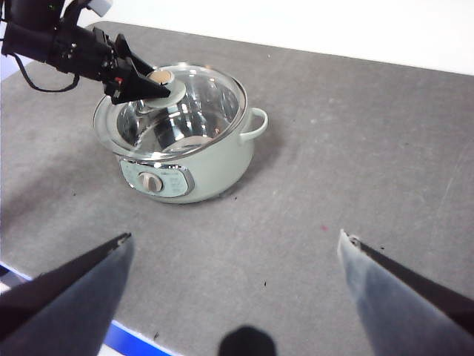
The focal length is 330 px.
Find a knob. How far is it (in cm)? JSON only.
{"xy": [150, 182], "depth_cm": 50.2}
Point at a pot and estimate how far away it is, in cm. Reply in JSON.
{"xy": [175, 133], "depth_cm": 64.4}
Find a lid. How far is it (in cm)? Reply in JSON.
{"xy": [198, 116], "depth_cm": 63.4}
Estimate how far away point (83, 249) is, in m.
0.537
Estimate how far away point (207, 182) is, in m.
0.528
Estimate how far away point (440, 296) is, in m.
0.087
